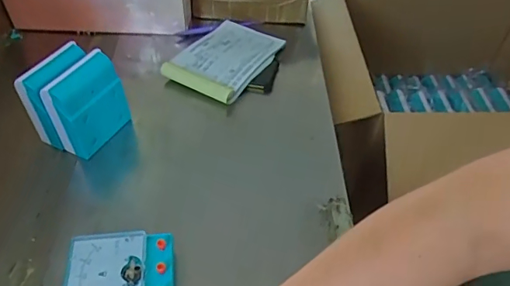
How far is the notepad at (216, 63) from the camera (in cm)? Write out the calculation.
Edge pixels: (161, 72), (285, 42)
Physical span ≈ 22.1 cm
Span in pixels = √((285 - 161)² + (72 - 42)²) = 128 px
Focal length ≈ 460 px
Depth = focal length · physical span / span in pixels = 460 · 22.1 / 128 = 79.4 cm
